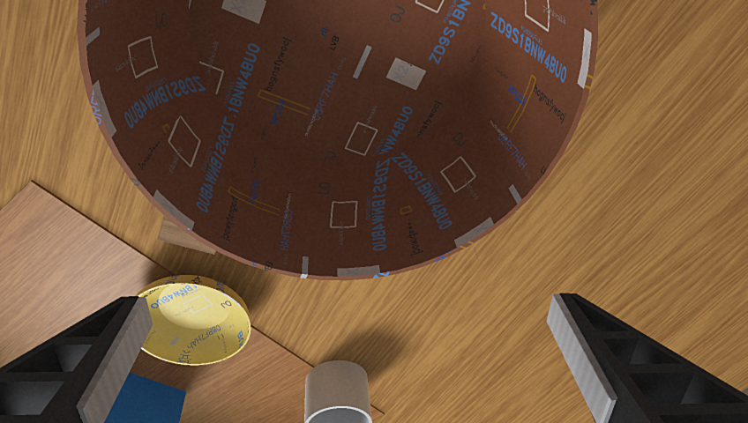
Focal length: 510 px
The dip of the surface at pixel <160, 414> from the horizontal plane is 90°.
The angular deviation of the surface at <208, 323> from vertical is 88°.
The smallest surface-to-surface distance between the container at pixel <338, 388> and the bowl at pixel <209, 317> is 80 millimetres.
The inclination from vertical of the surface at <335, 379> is 1°.
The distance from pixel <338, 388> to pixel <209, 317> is 123 millimetres.
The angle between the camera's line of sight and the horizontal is 54°.
